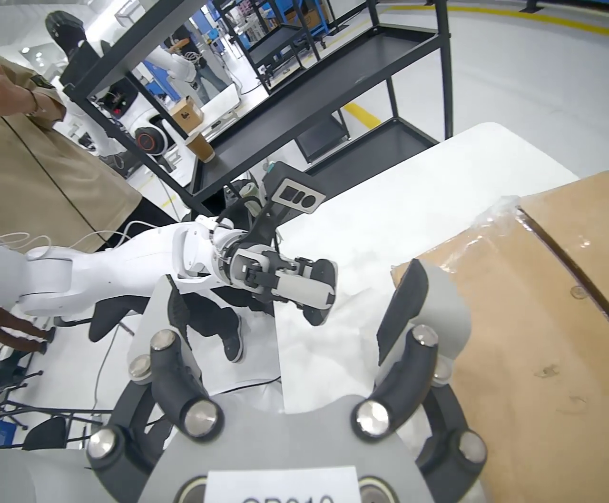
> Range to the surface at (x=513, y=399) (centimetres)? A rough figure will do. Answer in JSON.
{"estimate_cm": 14}
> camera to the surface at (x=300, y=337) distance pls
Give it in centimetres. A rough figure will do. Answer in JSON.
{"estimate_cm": 42}
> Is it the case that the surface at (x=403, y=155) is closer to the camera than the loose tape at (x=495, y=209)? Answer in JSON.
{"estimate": false}
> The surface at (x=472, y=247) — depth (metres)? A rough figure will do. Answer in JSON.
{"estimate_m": 0.21}
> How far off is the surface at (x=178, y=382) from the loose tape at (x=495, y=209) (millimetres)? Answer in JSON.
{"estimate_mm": 286}
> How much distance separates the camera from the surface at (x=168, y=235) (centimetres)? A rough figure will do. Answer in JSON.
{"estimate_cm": 35}
